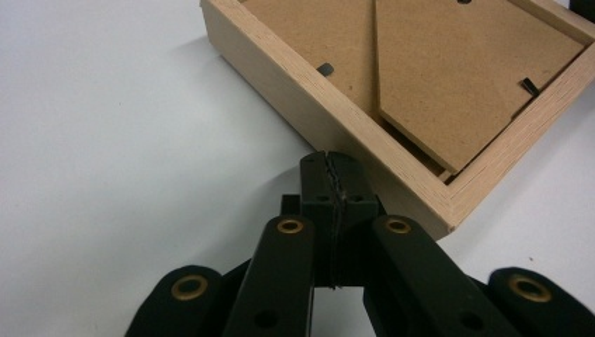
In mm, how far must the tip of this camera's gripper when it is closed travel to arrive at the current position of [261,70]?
48

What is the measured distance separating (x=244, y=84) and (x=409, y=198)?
3.64 inches

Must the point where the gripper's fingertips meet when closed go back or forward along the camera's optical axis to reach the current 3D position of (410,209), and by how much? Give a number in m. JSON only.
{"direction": "back", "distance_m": 0.026}

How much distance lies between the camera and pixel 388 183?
0.285 ft

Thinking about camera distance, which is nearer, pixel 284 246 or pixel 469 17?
pixel 284 246

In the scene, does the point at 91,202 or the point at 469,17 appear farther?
the point at 469,17

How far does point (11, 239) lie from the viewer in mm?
103

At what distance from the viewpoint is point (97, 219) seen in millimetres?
108

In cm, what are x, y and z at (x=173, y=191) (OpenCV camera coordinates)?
(-4.7, 0.9, 11.5)

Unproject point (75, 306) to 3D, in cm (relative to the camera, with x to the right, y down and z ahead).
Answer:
(-7.0, 4.3, 9.5)

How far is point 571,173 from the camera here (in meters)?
0.131

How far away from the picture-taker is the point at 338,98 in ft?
0.330

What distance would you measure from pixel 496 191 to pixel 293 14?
0.110 metres

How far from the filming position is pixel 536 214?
0.120m

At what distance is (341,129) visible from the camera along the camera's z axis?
90 mm

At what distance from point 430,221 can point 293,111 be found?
0.205 feet

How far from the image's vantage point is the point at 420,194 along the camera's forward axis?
0.284 ft

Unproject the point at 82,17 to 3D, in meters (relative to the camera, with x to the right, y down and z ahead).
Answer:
(-0.110, -0.077, 0.155)

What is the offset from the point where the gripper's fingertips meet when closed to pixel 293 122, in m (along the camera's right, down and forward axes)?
(-0.011, -0.021, 0.012)

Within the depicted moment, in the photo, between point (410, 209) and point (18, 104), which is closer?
point (410, 209)

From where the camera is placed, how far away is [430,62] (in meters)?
0.114

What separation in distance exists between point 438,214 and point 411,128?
2.9 centimetres

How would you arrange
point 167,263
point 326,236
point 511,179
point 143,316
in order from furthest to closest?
point 511,179
point 167,263
point 326,236
point 143,316

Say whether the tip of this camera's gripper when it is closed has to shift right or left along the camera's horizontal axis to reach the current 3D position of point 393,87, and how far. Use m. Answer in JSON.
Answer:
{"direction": "right", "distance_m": 0.024}

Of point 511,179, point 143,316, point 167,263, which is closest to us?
point 143,316

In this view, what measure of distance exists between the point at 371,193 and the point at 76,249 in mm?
100
